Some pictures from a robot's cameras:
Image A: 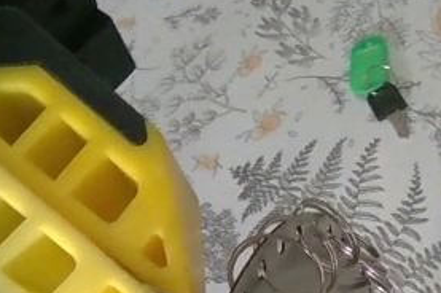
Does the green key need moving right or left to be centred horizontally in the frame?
left
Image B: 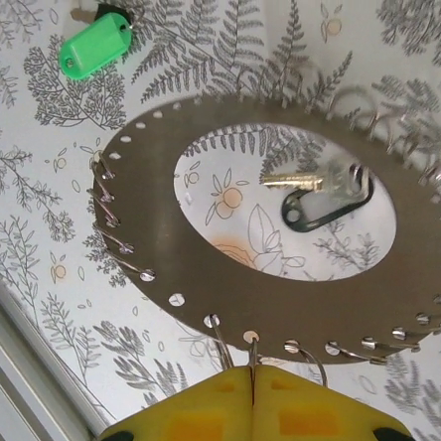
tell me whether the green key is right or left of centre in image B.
left
